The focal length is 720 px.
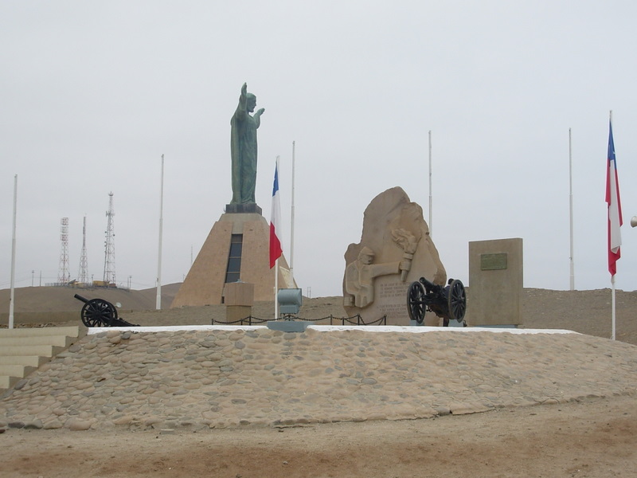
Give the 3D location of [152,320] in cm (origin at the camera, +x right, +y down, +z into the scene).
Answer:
(-584, 287, 2545)

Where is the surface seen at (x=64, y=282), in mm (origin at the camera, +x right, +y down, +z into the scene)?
(-18863, 3218, 53656)

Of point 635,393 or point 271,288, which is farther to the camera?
point 271,288

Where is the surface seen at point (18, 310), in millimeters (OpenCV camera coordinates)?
(-18085, 4299, 43656)

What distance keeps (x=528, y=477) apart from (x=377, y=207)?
1082cm

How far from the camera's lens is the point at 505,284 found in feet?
51.2

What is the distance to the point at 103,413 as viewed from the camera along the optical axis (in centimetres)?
945

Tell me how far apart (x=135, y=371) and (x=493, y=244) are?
866 centimetres

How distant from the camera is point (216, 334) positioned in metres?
11.2

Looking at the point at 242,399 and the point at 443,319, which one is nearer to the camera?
the point at 242,399

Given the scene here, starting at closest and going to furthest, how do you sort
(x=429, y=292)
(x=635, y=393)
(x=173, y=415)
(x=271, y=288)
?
1. (x=173, y=415)
2. (x=635, y=393)
3. (x=429, y=292)
4. (x=271, y=288)

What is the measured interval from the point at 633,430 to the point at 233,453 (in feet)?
14.7

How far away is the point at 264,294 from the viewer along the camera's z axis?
27875 millimetres

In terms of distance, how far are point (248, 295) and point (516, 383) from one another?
7694mm

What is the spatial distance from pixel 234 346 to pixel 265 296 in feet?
55.9

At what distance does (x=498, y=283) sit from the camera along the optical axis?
15703 millimetres

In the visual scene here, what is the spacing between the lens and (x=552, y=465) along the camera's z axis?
7.00m

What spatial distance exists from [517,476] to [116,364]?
20.3ft

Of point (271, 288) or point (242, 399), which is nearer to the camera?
point (242, 399)

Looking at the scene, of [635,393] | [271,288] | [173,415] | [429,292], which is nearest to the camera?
[173,415]

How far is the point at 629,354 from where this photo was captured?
46.4 ft

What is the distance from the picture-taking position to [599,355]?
1352cm

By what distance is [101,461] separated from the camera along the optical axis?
7.14 meters
